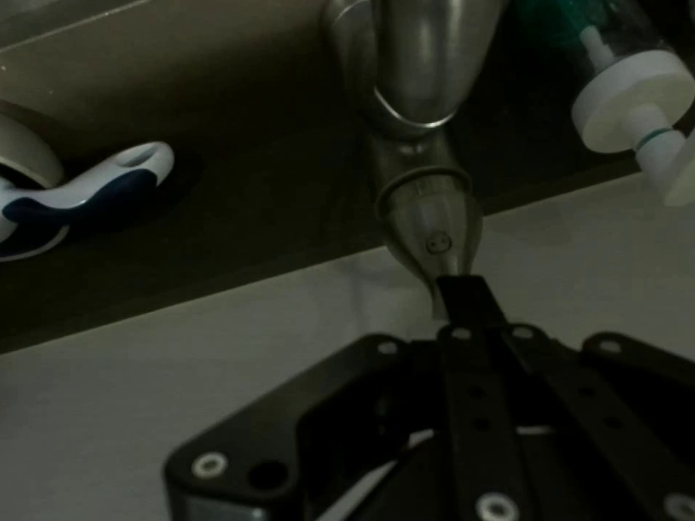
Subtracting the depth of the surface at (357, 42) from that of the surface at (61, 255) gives 12 centimetres.
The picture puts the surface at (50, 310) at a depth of 40 centimetres.
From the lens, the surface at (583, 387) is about 10 centimetres away.
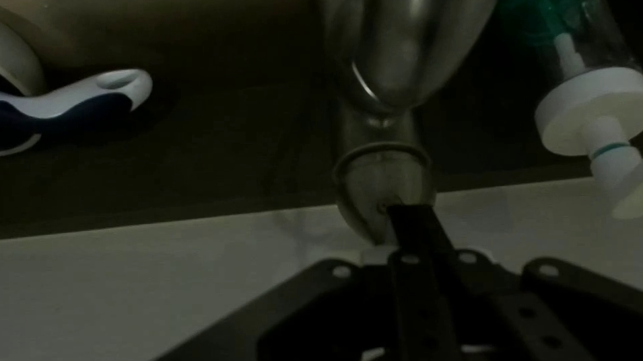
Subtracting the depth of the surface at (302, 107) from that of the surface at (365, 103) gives -15 centimetres.
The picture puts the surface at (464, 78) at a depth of 36 centimetres.
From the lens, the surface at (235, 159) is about 37 centimetres away.
